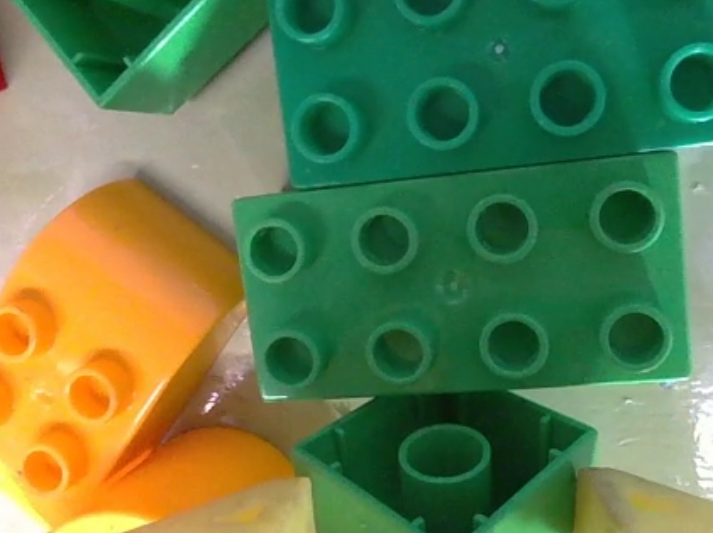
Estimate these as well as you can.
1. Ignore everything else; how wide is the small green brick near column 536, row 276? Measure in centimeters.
About 3.0cm.
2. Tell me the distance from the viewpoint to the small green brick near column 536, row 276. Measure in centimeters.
About 8.9cm.
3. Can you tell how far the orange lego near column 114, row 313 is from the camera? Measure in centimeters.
About 10.4cm.
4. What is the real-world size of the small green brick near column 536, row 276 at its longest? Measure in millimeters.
About 60mm.
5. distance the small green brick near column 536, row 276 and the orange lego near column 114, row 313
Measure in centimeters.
About 6.6cm.
